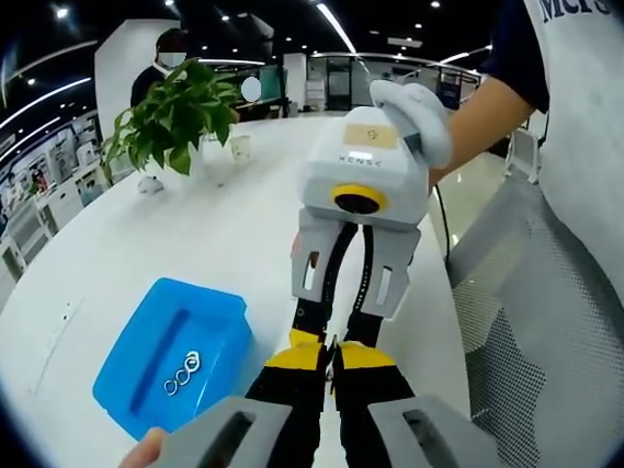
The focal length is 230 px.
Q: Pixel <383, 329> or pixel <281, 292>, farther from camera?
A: pixel <281, 292>
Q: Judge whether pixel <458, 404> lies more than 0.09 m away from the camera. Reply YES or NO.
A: YES
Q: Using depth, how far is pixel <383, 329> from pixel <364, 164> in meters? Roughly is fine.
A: approx. 0.19 m
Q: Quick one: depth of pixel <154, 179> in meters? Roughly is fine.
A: approx. 0.58 m
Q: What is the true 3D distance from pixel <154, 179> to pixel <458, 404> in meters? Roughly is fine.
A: approx. 0.83 m
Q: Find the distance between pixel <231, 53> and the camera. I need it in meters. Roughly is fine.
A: approx. 3.90 m
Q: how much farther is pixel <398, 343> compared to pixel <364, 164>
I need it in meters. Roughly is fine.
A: approx. 0.11 m
